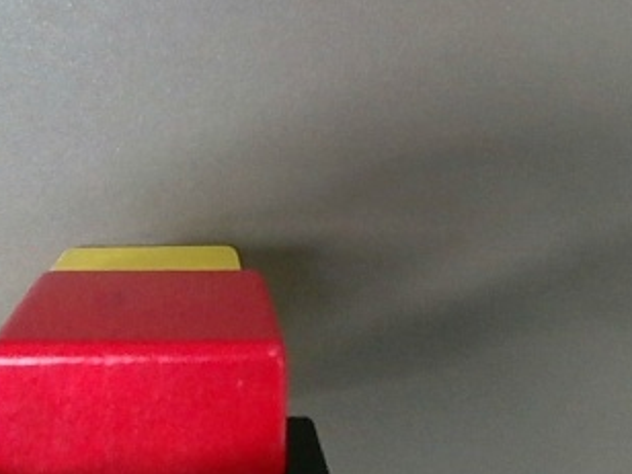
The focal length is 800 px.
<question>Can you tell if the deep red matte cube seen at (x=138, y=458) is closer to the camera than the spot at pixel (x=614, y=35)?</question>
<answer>Yep.</answer>
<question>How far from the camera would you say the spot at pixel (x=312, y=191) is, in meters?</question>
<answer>0.229 m.</answer>
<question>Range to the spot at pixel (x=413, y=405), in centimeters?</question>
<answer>24.7 cm.</answer>
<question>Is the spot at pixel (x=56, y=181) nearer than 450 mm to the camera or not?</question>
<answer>Yep.</answer>
